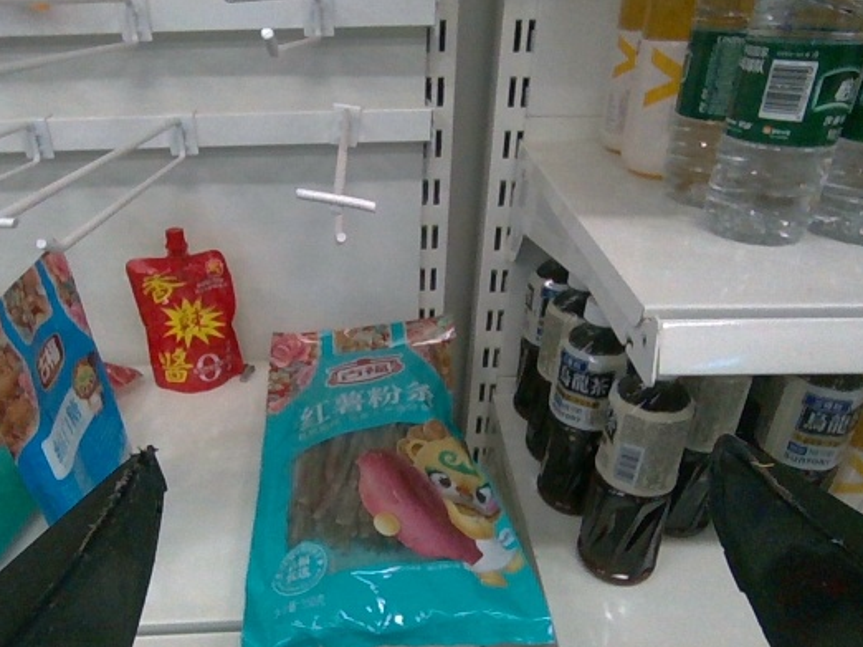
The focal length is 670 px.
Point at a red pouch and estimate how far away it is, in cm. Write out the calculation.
Location: (182, 290)
Opposite edges: (143, 321), (234, 297)
Size in pixels = sqrt((234 - 143)**2 + (321 - 297)**2) = 94 px
Real size ~ 9.3 cm
Distance = focal length * real size / size in pixels = 670 * 9.3 / 94 = 66.3 cm
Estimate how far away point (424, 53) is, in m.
0.607
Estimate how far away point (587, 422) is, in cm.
56.2
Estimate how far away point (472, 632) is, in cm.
42.3
